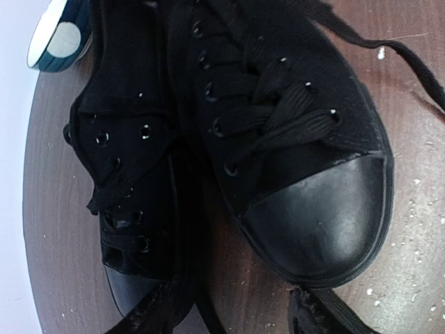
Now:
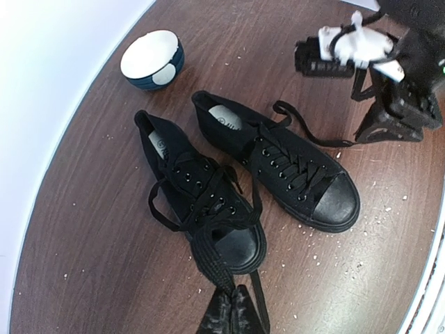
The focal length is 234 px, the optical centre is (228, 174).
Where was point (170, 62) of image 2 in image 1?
[61, 20]
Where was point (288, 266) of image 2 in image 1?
hidden
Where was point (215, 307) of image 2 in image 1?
on the gripper
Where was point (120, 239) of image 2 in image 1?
[85, 274]
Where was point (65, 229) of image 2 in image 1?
[47, 265]
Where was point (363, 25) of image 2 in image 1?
moved
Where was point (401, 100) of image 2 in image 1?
out of view
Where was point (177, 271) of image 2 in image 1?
hidden
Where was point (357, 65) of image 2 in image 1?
out of view
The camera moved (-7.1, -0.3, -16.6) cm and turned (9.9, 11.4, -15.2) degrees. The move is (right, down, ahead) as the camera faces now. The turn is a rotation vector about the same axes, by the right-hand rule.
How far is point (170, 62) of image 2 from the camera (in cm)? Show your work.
In image 1: (61, 20)
Lens distortion: too large to triangulate
Estimated depth ≈ 32.5 cm
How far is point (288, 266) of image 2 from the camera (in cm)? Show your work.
In image 1: hidden, so can't triangulate
Estimated depth ≈ 27.6 cm
